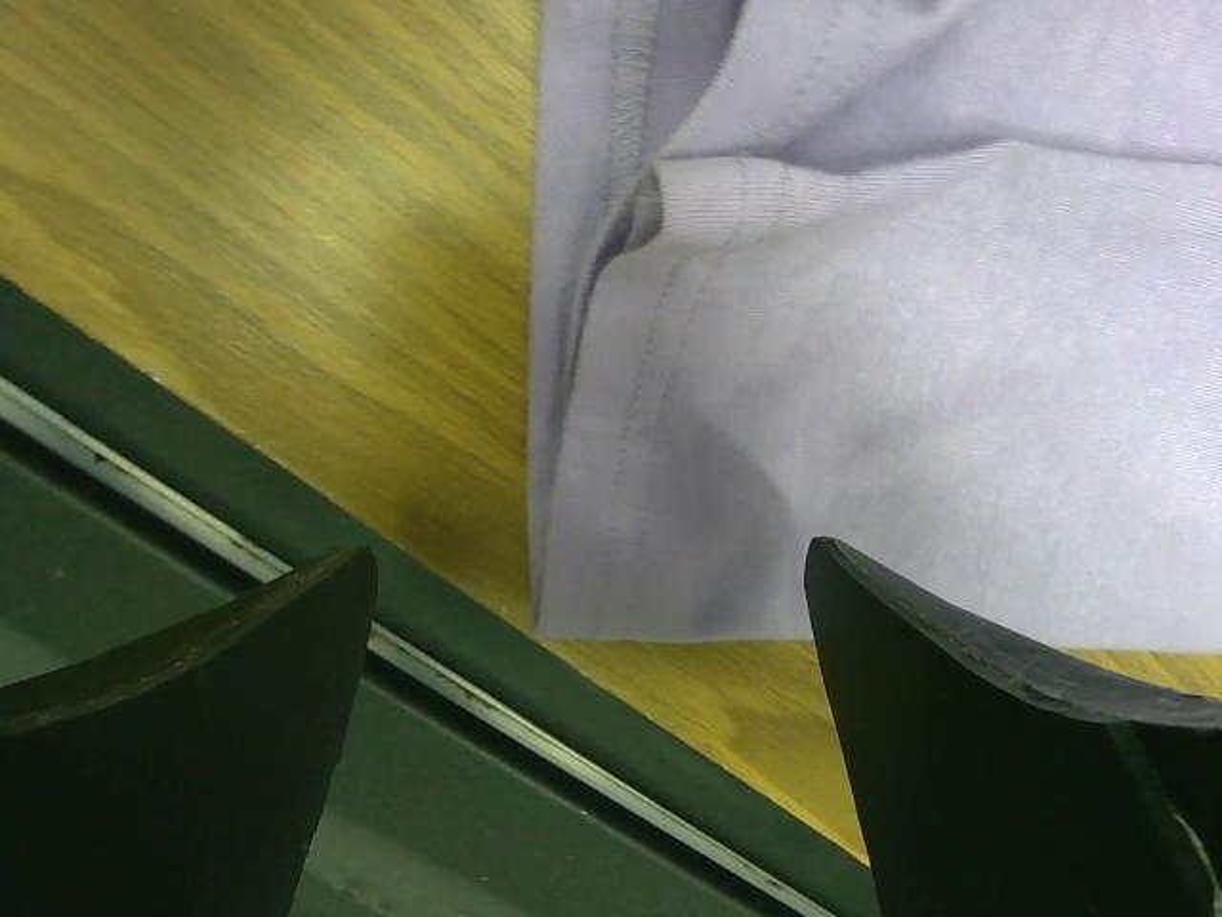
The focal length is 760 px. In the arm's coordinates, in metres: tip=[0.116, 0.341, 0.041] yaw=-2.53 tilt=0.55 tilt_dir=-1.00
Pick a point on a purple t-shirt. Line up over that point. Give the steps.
Purple t-shirt: at (917, 383)
Spot straight below the gripper: (589, 533)
Gap right in the picture ≈ 0.068 m
Gap up in the picture ≈ 0.032 m
Picture right, in the arm's axes = (cos(yaw), sin(yaw)) = (cos(-2.53), sin(-2.53)) = (-0.819, -0.574)
Picture up, in the arm's axes = (-sin(yaw), cos(yaw)) = (0.574, -0.819)
Move = gap right × picture right + gap up × picture up = 0.068 × (-0.819, -0.574) + 0.032 × (0.574, -0.819) = (-0.037, -0.065) m
New position = tip + move = (0.116, 0.341) + (-0.037, -0.065) = (0.079, 0.276) m
Length of the move = √((-0.037)² + (-0.065)²) = 0.075 m
Lined up before the move (within 0.02 m)? 0.075 ≥ 0.02, so no
